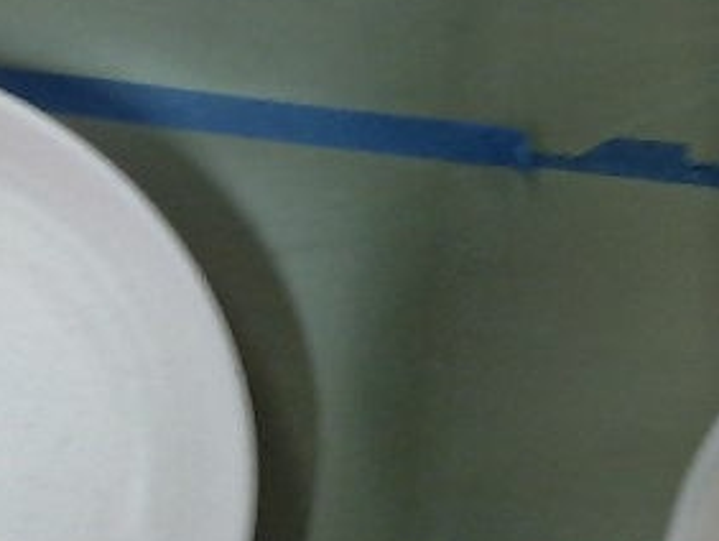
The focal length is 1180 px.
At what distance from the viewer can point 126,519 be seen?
320 millimetres

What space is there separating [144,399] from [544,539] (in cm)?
11.2

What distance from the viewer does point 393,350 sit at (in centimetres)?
31.3

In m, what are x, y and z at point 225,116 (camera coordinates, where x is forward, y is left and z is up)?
(0.312, 0.034, 0.039)

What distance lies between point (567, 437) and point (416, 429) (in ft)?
0.132

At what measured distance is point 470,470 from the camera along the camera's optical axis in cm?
31.4

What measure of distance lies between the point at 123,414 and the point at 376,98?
0.345 ft

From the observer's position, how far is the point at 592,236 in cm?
30.5

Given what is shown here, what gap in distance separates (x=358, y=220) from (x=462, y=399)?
5.4cm

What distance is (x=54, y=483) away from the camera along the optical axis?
1.056 ft

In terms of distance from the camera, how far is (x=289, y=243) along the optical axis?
1.027 ft

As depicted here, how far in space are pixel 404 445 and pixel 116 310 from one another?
0.082 meters

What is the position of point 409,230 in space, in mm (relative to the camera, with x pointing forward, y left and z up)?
(310, -13, 10)

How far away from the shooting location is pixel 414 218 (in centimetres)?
30.9

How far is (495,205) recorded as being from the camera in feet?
1.006

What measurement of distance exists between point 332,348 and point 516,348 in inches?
1.91

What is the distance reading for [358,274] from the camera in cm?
31.2

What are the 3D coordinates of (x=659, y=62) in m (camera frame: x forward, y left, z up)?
(0.299, -0.077, 0.054)
